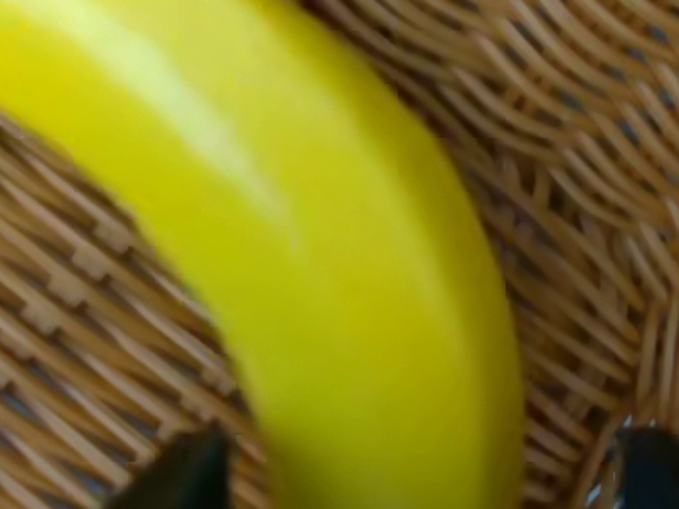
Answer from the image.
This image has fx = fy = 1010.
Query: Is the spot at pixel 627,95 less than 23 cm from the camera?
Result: Yes.
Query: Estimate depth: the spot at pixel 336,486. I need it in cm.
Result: 11.9
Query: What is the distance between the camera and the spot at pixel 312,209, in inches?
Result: 4.2
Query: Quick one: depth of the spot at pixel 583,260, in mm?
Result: 163
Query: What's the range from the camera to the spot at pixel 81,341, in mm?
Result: 155
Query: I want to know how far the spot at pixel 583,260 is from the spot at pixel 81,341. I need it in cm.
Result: 7.9
